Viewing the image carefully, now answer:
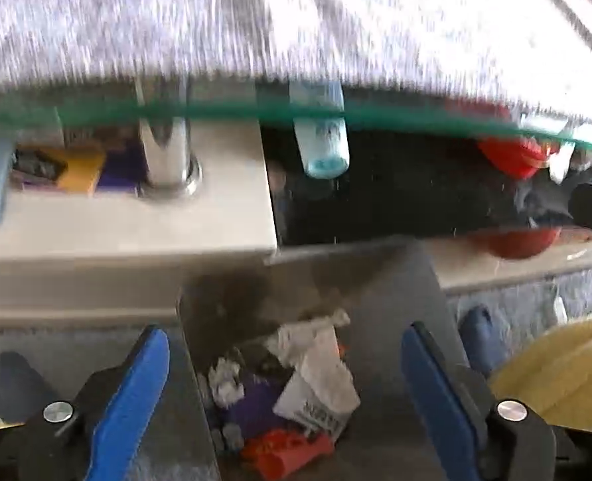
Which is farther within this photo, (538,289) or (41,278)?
(538,289)

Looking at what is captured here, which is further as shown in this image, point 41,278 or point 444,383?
point 41,278

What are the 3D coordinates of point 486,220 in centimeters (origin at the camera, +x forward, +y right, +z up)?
(37.4, 18.8, 1.9)

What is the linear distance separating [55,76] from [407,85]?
140 mm

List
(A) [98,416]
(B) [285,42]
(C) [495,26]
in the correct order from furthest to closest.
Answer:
(C) [495,26] → (B) [285,42] → (A) [98,416]

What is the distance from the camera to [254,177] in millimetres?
320

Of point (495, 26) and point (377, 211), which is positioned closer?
point (495, 26)

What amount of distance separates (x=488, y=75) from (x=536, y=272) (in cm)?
52.8

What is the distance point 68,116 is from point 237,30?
0.246 feet

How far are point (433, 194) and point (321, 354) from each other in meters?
0.20

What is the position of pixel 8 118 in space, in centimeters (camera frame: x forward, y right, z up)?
(11.8, -10.5, 4.4)

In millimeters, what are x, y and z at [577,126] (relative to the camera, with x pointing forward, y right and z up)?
(192, 166, 65)

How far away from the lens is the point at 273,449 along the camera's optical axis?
1.269 feet

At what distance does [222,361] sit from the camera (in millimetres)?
421

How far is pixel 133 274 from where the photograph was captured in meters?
0.30

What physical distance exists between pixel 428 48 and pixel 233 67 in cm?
9.9

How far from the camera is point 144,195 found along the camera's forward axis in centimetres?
28.6

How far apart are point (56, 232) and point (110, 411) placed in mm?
230

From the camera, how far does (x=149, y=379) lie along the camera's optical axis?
96 millimetres

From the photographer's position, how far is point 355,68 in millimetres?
155

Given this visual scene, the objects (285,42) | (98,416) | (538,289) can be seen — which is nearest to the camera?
(98,416)

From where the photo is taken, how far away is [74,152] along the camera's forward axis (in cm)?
27.9

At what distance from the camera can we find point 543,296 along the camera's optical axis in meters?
0.62
